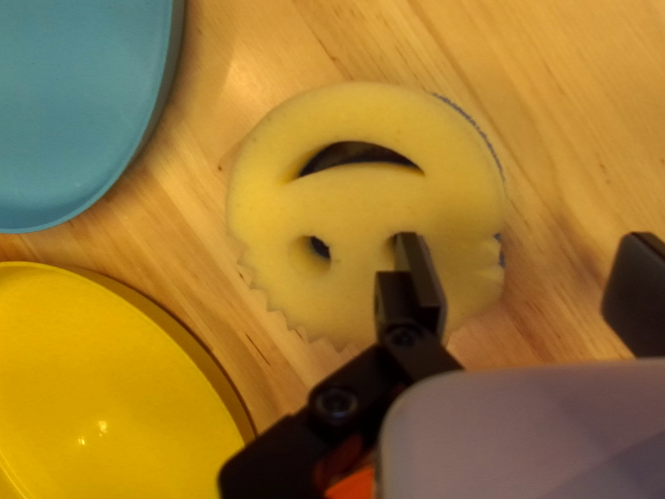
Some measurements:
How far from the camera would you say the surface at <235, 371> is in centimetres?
About 26.2 centimeters
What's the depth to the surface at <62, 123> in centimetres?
About 24.7 centimeters
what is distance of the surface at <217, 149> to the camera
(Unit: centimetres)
About 22.7 centimeters
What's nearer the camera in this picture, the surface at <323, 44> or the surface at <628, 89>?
The surface at <628, 89>
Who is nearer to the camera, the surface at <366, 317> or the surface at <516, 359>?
The surface at <366, 317>
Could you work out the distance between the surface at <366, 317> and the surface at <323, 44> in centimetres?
About 12.8 centimeters
